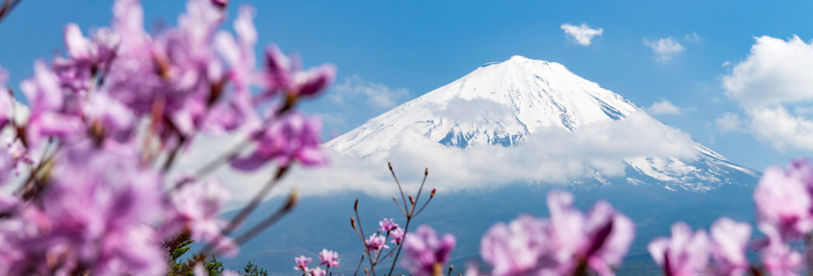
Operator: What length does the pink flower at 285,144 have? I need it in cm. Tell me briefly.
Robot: It's about 4.6 centimeters long.
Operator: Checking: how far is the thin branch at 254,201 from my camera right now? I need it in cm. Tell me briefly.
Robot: 28.2 centimeters, roughly.
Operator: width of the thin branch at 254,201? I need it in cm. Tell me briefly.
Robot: Somewhere near 0.5 centimeters.
